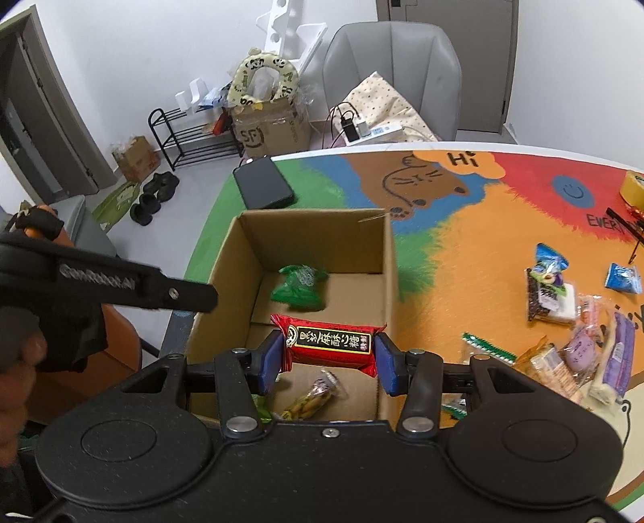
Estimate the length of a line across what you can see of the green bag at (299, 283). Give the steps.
Real size ≈ 4.7 cm
Endpoints: (296, 307), (302, 265)
Apparent size = sqrt((302 - 296)^2 + (307 - 265)^2) = 42 px
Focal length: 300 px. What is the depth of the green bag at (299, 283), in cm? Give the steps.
Distance from the camera = focal length * real size / apparent size = 300 * 4.7 / 42 = 33.6 cm
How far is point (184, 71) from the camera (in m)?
1.588
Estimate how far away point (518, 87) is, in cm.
138.9
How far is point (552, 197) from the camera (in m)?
0.398
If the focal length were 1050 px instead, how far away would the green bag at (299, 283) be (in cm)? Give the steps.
Distance from the camera = focal length * real size / apparent size = 1050 * 4.7 / 42 = 117.5 cm
